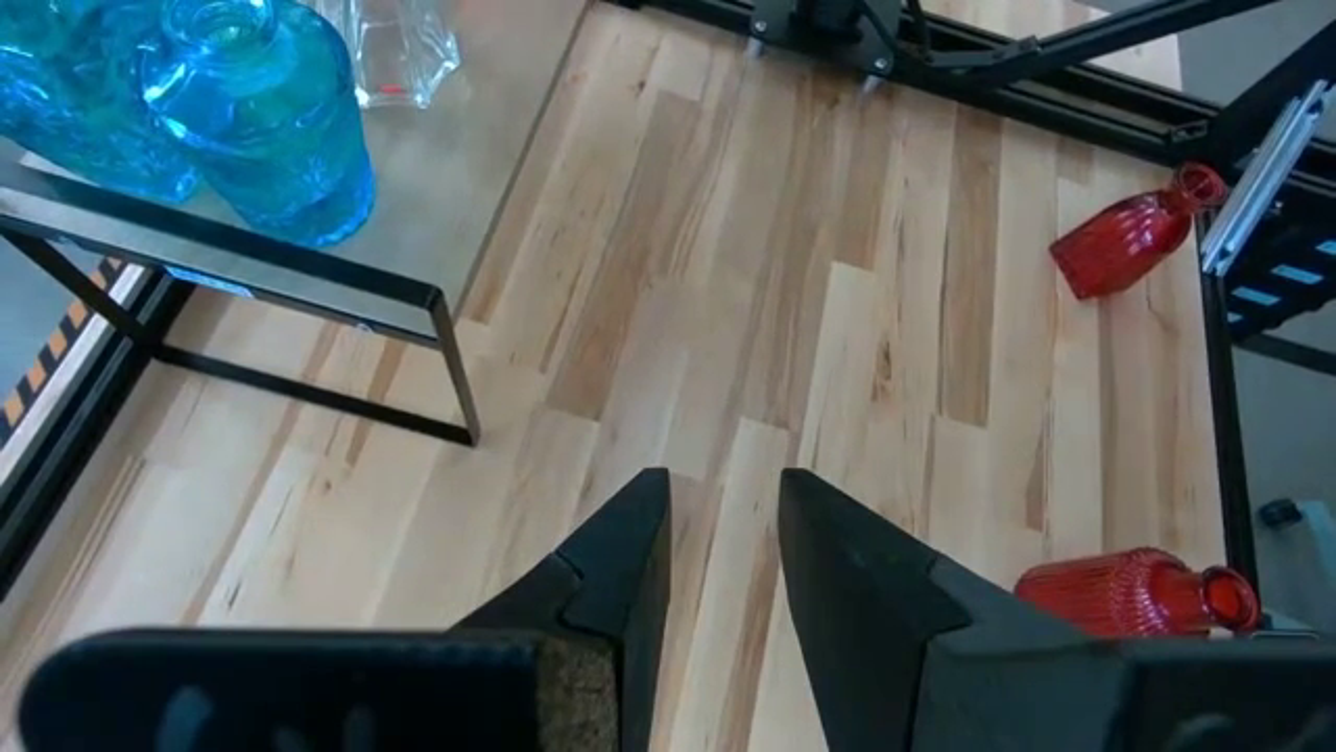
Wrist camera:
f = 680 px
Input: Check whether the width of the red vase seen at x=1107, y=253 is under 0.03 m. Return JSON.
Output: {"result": false}
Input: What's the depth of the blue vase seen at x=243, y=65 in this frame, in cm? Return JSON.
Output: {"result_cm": 22.6}
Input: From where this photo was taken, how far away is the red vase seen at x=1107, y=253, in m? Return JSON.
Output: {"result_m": 0.505}
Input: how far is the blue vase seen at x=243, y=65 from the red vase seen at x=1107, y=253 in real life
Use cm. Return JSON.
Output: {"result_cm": 54.9}
